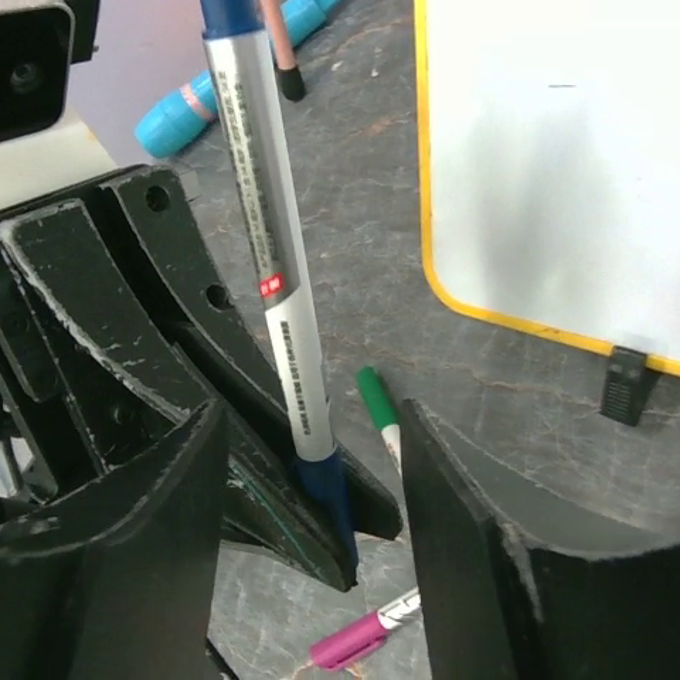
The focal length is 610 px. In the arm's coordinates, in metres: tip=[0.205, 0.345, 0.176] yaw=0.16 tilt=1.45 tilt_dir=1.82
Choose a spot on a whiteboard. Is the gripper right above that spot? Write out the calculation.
Whiteboard: pixel (672, 145)
Going straight down, the gripper lands at: (316, 412)
Gap right in the picture ≈ 0.095 m
Gap up in the picture ≈ 0.099 m
Picture right, in the arm's axes = (cos(yaw), sin(yaw)) = (cos(0.16), sin(0.16)) = (0.987, 0.159)
Picture up, in the arm's axes = (-sin(yaw), cos(yaw)) = (-0.159, 0.987)
Move = gap right × picture right + gap up × picture up = 0.095 × (0.987, 0.159) + 0.099 × (-0.159, 0.987) = (0.078, 0.113) m
New position = tip + move = (0.205, 0.345) + (0.078, 0.113) = (0.283, 0.458) m
Length of the move = √(0.078² + 0.113²) = 0.137 m
Lined up (within 0.02 m)? 0.137 ≥ 0.02, so no
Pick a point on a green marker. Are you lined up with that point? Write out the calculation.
Green marker: pixel (371, 390)
Going straight down, the gripper lands at: (316, 412)
Gap right in the picture ≈ -0.068 m (measured parallel to the ground, though from here the point appears right of the landing spot)
Gap up in the picture ≈ 0.085 m
Picture right, in the arm's axes = (cos(yaw), sin(yaw)) = (cos(0.16), sin(0.16)) = (0.987, 0.159)
Picture up, in the arm's axes = (-sin(yaw), cos(yaw)) = (-0.159, 0.987)
Move = gap right × picture right + gap up × picture up = -0.068 × (0.987, 0.159) + 0.085 × (-0.159, 0.987) = (-0.081, 0.073) m
New position = tip + move = (0.205, 0.345) + (-0.081, 0.073) = (0.124, 0.418) m
Length of the move = √((-0.081)² + 0.073²) = 0.109 m
Lined up (within 0.02 m)? 0.109 ≥ 0.02, so no
